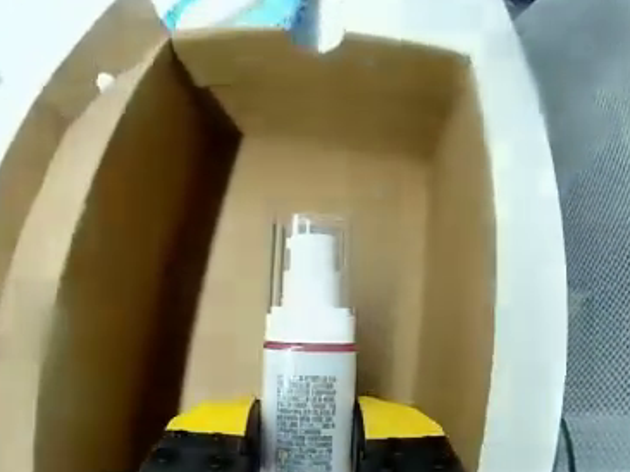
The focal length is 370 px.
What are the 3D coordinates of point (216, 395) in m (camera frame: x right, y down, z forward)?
(-0.053, 0.087, 0.179)

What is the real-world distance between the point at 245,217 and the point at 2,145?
277 millimetres

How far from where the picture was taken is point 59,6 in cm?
33.7

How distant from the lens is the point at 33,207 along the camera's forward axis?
210 millimetres

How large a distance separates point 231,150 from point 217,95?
0.147 ft

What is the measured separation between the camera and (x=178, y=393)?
0.179 metres

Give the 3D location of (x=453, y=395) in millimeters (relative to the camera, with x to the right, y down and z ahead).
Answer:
(54, 62, 125)

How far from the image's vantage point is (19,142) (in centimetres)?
20.3

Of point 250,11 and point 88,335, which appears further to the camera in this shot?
point 250,11

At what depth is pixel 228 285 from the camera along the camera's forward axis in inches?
7.91

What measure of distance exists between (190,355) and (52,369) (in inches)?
3.50

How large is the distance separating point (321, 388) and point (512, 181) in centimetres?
20.5

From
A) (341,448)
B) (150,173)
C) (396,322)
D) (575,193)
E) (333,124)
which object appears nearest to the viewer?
(341,448)

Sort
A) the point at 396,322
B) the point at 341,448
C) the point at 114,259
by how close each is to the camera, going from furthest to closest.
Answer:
the point at 396,322, the point at 114,259, the point at 341,448

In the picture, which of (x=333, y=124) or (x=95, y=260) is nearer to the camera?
(x=95, y=260)

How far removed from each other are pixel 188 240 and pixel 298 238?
117 millimetres

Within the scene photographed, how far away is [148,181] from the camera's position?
0.163m

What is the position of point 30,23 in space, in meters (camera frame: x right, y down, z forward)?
(-0.408, -0.305, 0.331)

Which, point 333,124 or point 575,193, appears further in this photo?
point 575,193

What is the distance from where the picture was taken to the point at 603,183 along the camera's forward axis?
21.6cm

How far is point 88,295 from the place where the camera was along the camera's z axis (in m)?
0.127

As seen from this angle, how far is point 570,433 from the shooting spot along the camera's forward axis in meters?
0.169

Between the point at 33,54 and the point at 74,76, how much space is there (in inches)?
9.02
